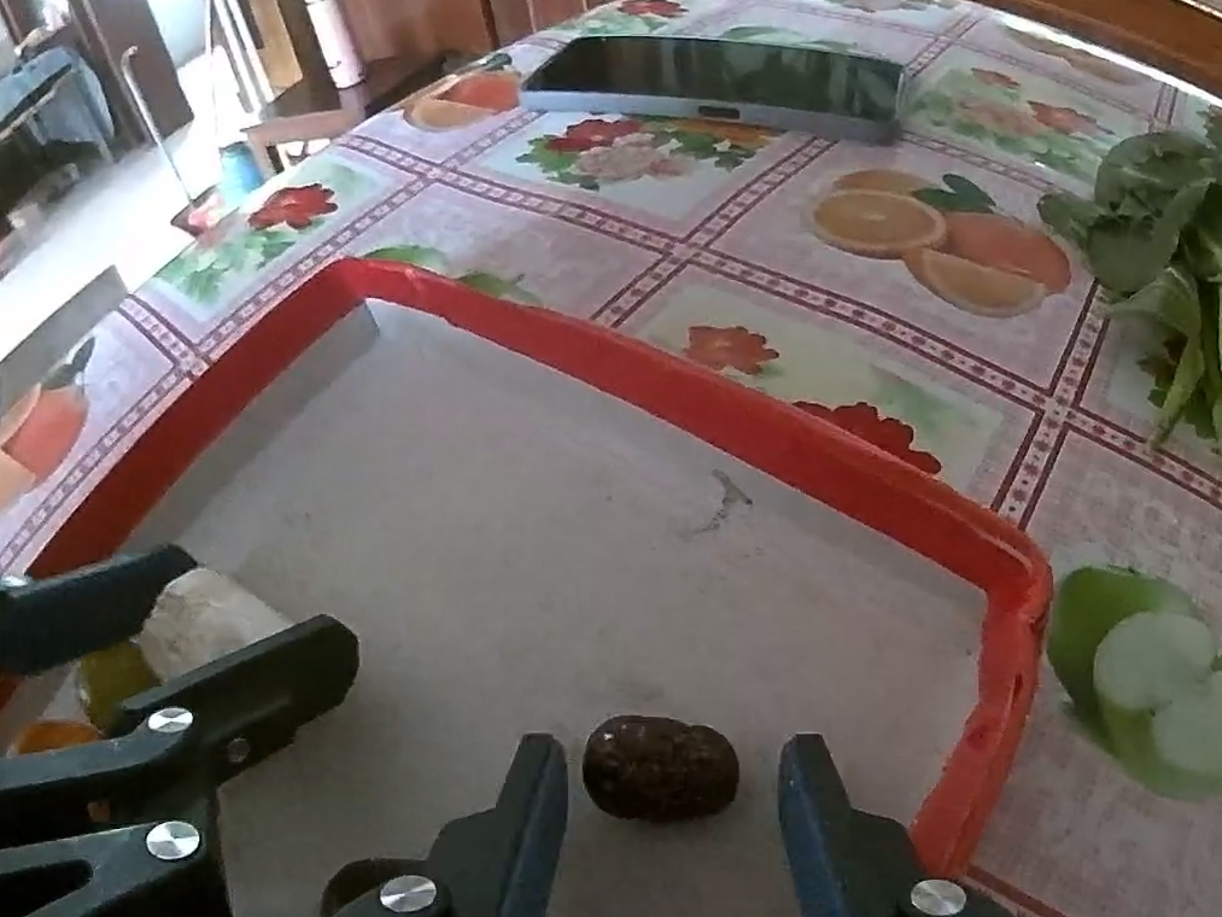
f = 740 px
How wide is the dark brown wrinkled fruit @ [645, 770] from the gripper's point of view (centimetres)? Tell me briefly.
The physical width of the dark brown wrinkled fruit @ [645, 770] comes out to 1.8 cm.
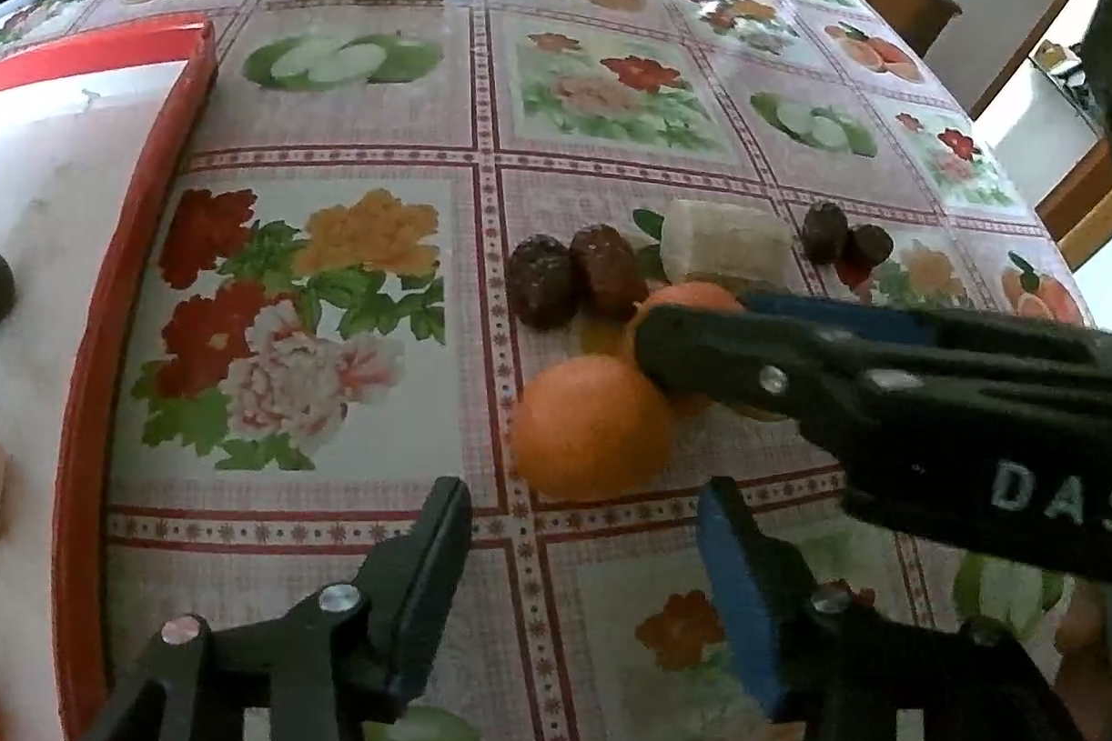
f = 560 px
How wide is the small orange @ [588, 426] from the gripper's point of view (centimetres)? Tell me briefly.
The physical width of the small orange @ [588, 426] comes out to 3.6 cm.
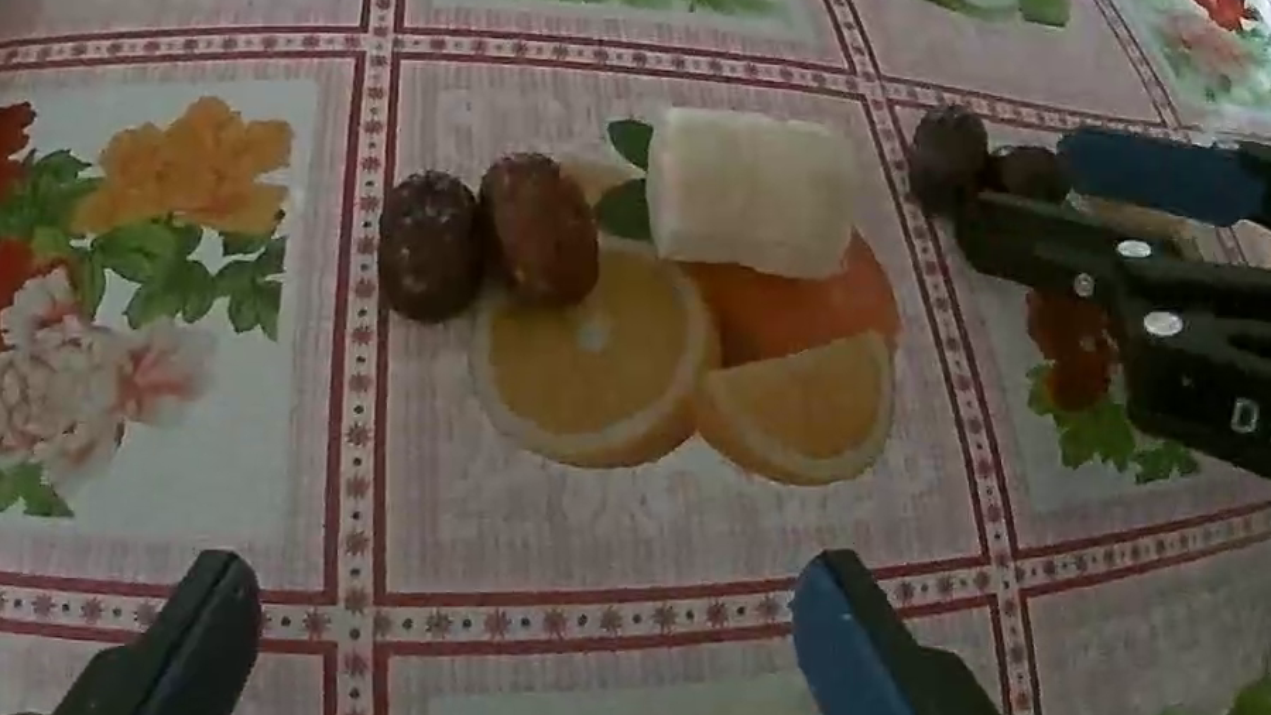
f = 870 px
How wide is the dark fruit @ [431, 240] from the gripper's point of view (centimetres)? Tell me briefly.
The physical width of the dark fruit @ [431, 240] comes out to 1.8 cm.
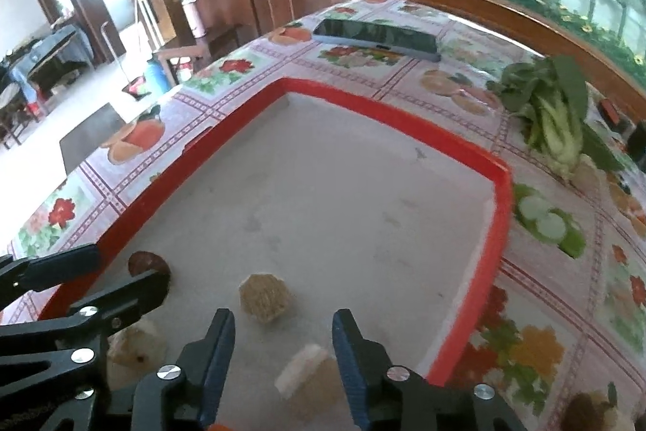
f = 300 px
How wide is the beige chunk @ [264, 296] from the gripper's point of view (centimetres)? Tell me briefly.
The physical width of the beige chunk @ [264, 296] comes out to 2.4 cm.
